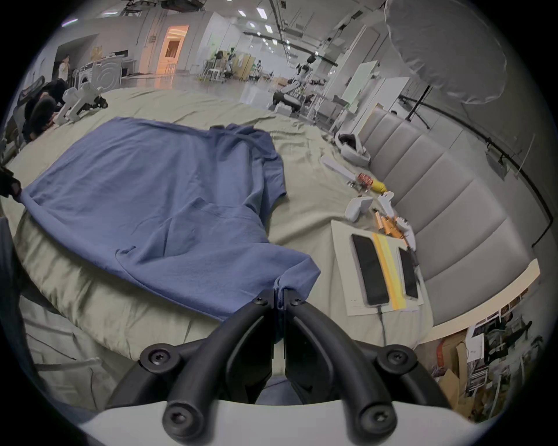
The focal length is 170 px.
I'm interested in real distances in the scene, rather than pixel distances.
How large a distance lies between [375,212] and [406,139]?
42.4 centimetres

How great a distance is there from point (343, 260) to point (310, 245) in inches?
3.05

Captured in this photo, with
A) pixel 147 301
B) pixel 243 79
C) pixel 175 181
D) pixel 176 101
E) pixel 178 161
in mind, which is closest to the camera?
pixel 147 301

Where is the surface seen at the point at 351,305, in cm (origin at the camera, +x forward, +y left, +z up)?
(24.4, -12.4, -14.1)

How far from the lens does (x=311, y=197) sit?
0.39 metres

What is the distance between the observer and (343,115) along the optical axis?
330.2 centimetres

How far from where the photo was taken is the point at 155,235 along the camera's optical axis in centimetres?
17.4

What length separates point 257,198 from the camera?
0.939 feet

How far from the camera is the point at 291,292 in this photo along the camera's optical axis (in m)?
0.10

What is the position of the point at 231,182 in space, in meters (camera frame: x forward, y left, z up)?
(0.304, 0.092, 0.079)

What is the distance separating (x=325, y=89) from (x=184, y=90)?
5.12 metres

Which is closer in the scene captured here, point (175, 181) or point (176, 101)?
point (175, 181)

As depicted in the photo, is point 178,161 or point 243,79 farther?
point 243,79

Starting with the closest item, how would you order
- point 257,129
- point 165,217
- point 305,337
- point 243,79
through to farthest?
point 305,337 < point 165,217 < point 257,129 < point 243,79

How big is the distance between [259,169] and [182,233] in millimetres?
230

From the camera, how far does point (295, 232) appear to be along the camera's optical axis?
0.30 metres

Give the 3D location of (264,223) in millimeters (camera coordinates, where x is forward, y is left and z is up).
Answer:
(284, 24, -1)

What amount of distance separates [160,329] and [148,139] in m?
0.42

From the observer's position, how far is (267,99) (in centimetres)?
354.4

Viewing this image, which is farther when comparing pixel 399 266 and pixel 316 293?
pixel 399 266

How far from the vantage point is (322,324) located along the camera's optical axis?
0.211 feet

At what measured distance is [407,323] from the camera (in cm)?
25.0

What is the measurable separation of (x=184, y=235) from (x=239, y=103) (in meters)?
0.90
